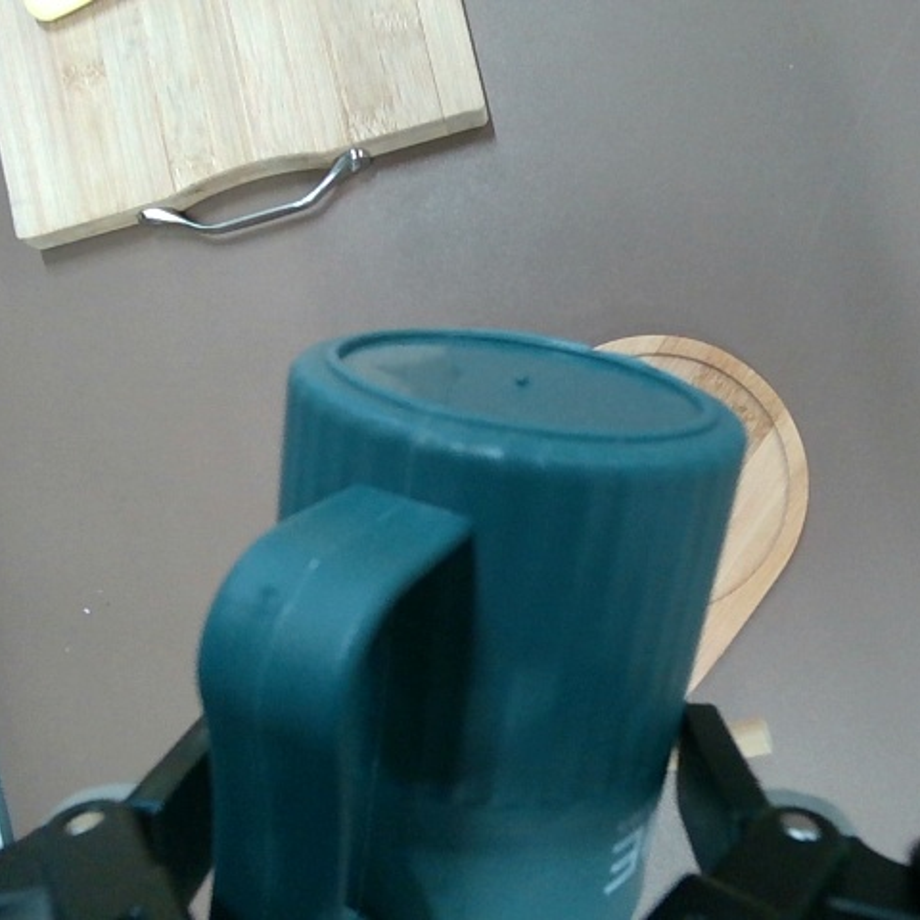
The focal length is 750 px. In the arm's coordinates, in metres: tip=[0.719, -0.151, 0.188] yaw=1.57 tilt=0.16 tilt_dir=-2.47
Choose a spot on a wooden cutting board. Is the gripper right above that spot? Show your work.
Wooden cutting board: pixel (129, 104)
Where the gripper would land: (461, 749)
Gap right in the picture ≈ -0.188 m
Gap up in the picture ≈ 0.251 m
Picture right, in the arm's axes = (cos(yaw), sin(yaw)) = (cos(1.57), sin(1.57)) = (0.001, 1.000)
Picture up, in the arm's axes = (-sin(yaw), cos(yaw)) = (-1.000, 0.001)
Move = gap right * picture right + gap up * picture up = -0.188 * (0.001, 1.000) + 0.251 * (-1.000, 0.001) = (-0.251, -0.188) m
Target = tip + move = (0.719, -0.151) + (-0.251, -0.188) = (0.468, -0.339) m
Length of the move = sqrt((-0.251)^2 + (-0.188)^2) = 0.314 m
Lined up (within 0.02 m)? 0.314 >= 0.02, so no
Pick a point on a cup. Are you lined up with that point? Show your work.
Cup: pixel (449, 652)
Where the gripper would land: (461, 749)
Gap right in the picture ≈ 0.010 m
Gap up in the picture ≈ 0.035 m
Picture right, in the arm's axes = (cos(yaw), sin(yaw)) = (cos(1.57), sin(1.57)) = (0.001, 1.000)
Picture up, in the arm's axes = (-sin(yaw), cos(yaw)) = (-1.000, 0.001)
Move = gap right * picture right + gap up * picture up = 0.010 * (0.001, 1.000) + 0.035 * (-1.000, 0.001) = (-0.035, 0.010) m
Target = tip + move = (0.719, -0.151) + (-0.035, 0.010) = (0.684, -0.141) m
Length of the move = sqrt((-0.035)^2 + 0.010^2) = 0.036 m
Lined up (within 0.02 m)? 0.036 >= 0.02, so no
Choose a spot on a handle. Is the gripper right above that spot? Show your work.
Handle: pixel (355, 158)
Where the gripper would land: (461, 749)
Gap right in the picture ≈ -0.077 m
Gap up in the picture ≈ 0.220 m
Picture right, in the arm's axes = (cos(yaw), sin(yaw)) = (cos(1.57), sin(1.57)) = (0.001, 1.000)
Picture up, in the arm's axes = (-sin(yaw), cos(yaw)) = (-1.000, 0.001)
Move = gap right * picture right + gap up * picture up = -0.077 * (0.001, 1.000) + 0.220 * (-1.000, 0.001) = (-0.220, -0.077) m
Target = tip + move = (0.719, -0.151) + (-0.220, -0.077) = (0.499, -0.228) m
Length of the move = sqrt((-0.220)^2 + (-0.077)^2) = 0.233 m
Lined up (within 0.02 m)? 0.233 >= 0.02, so no
